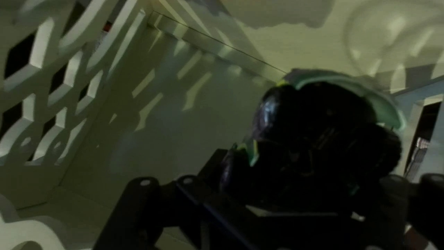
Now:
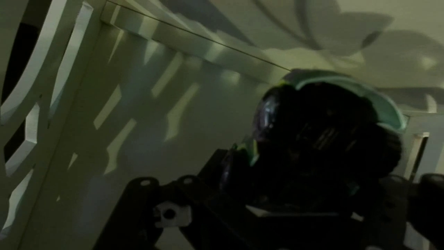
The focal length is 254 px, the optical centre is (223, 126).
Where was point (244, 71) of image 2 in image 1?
[245, 66]
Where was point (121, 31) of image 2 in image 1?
[160, 32]
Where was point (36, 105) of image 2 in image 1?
[101, 69]
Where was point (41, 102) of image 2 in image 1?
[105, 67]
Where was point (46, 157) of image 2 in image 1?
[95, 112]
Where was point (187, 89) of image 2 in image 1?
[203, 76]
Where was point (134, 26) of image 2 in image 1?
[170, 29]
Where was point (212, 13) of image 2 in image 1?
[227, 20]
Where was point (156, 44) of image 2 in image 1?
[184, 43]
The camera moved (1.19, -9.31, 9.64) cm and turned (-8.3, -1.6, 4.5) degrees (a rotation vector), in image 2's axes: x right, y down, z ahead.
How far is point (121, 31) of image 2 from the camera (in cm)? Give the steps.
Match in image 1: (160, 32)
Lens distortion: small
Corrected for the turn = (160, 32) rotated by (8.3, 1.6, -4.5) degrees = (154, -6)
Shift in y = -6 − 31 = -37 px
Pixels from centre = -6 − 126 = -132 px
Depth = (focal length × move down − pixels from centre × move ahead) ÷ shift = (254 × (-9.31) − (-132) × 9.64) ÷ (-37) = (-2364.74 − (-1272.48)) ÷ (-37) = -1092.26 ÷ (-37) = 29.5 cm
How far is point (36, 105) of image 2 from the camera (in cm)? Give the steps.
Match in image 1: (101, 69)
Lens distortion: small
Corrected for the turn = (101, 69) rotated by (8.3, 1.6, -4.5) degrees = (99, 40)
Shift in y = 40 − 105 = -65 px
Pixels from centre = 40 − 126 = -86 px
Depth = (focal length × move down − pixels from centre × move ahead) ÷ shift = (254 × (-9.31) − (-86) × 9.64) ÷ (-65) = (-2364.74 − (-829.04)) ÷ (-65) = -1535.7 ÷ (-65) = 23.6 cm
